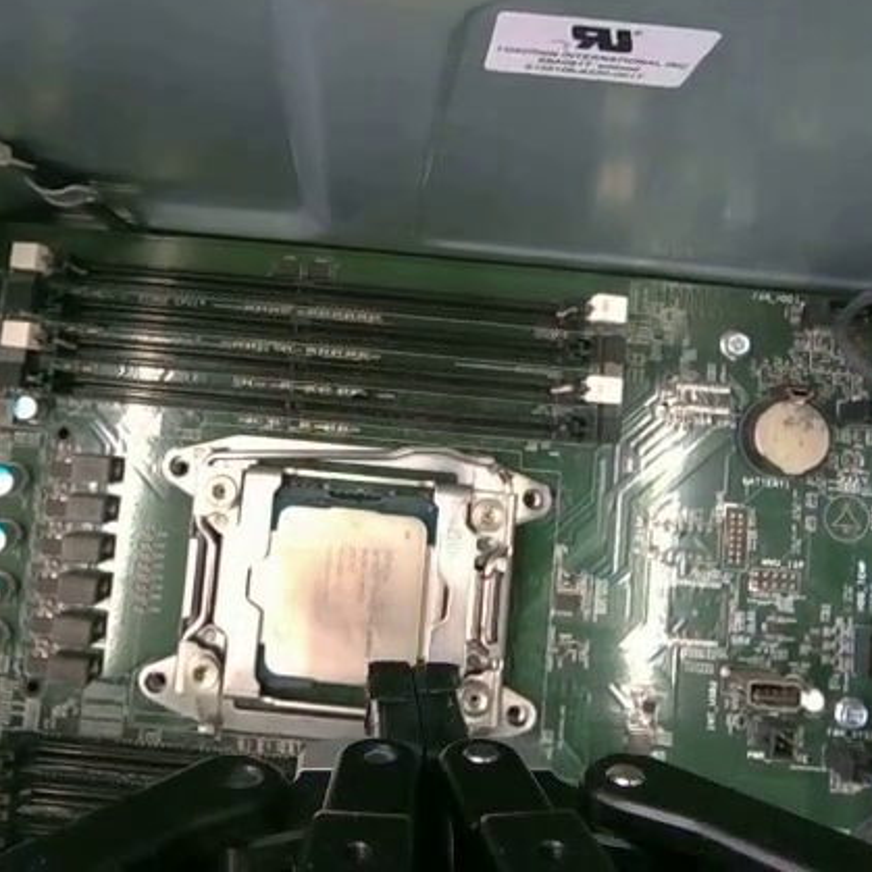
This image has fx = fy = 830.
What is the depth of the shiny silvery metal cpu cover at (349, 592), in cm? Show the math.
Actual span: about 8.1 cm
Edges: (189, 580), (506, 604)
Apparent span = sqrt((506 - 189)^2 + (604 - 580)^2) = 318 px
Depth = focal length * actual span / apparent span = 830 * 8.1 / 318 = 21.1 cm
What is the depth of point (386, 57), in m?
0.124
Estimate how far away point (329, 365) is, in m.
0.220
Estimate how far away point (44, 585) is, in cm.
21.5
